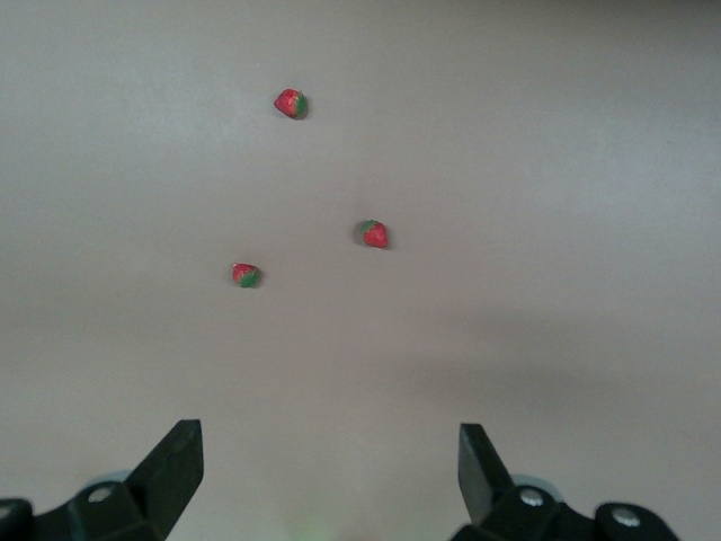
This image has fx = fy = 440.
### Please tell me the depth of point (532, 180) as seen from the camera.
22.3 inches

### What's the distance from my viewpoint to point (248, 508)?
25.9 inches

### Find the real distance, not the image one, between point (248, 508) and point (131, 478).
25.0 inches

